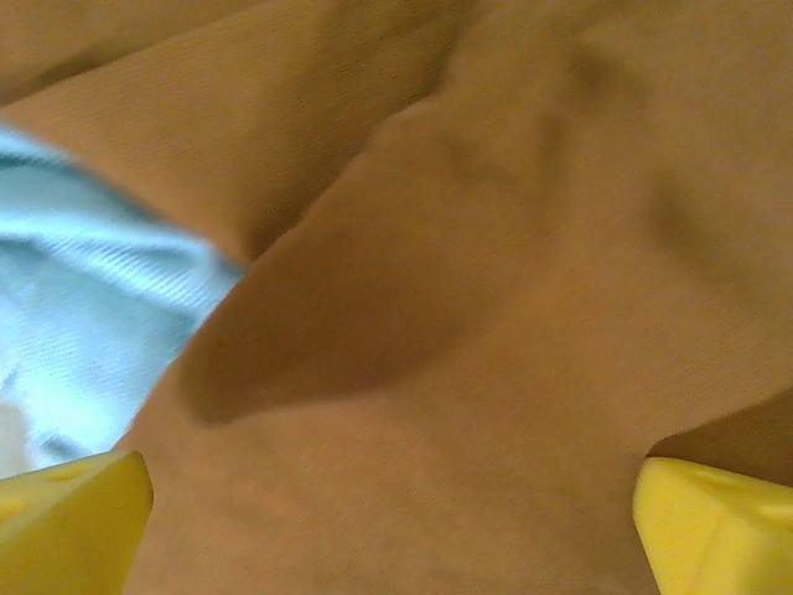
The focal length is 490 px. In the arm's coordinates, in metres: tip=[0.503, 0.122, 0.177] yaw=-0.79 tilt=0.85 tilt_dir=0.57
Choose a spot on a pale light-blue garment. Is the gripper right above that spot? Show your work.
Pale light-blue garment: at (86, 309)
Where the gripper would land: (382, 480)
Error right in the picture ~ -0.069 m
Error up in the picture ~ 0.038 m
Picture right, in the arm's axes = (cos(yaw), sin(yaw)) = (cos(-0.79), sin(-0.79)) = (0.704, -0.710)
Picture up, in the arm's axes = (-sin(yaw), cos(yaw)) = (0.710, 0.704)
Move = error right * picture right + error up * picture up = -0.069 * (0.704, -0.710) + 0.038 * (0.710, 0.704) = (-0.022, 0.076) m
Goal = tip + move = (0.503, 0.122) + (-0.022, 0.076) = (0.481, 0.198) m
Distance to move = sqrt((-0.022)**2 + 0.076**2) = 0.079 m
Lined up (within 0.02 m)? 0.079 >= 0.02, so no
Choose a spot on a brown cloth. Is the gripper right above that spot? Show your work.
Brown cloth: at (497, 309)
Where the gripper would land: (382, 480)
Error right in the picture ~ 0.016 m
Error up in the picture ~ 0.030 m
Picture right, in the arm's axes = (cos(yaw), sin(yaw)) = (cos(-0.79), sin(-0.79)) = (0.704, -0.710)
Picture up, in the arm's axes = (-sin(yaw), cos(yaw)) = (0.710, 0.704)
Move = error right * picture right + error up * picture up = 0.016 * (0.704, -0.710) + 0.030 * (0.710, 0.704) = (0.033, 0.010) m
Goal = tip + move = (0.503, 0.122) + (0.033, 0.010) = (0.536, 0.132) m
Distance to move = sqrt(0.033**2 + 0.010**2) = 0.034 m
Lined up (within 0.02 m)? 0.034 >= 0.02, so no
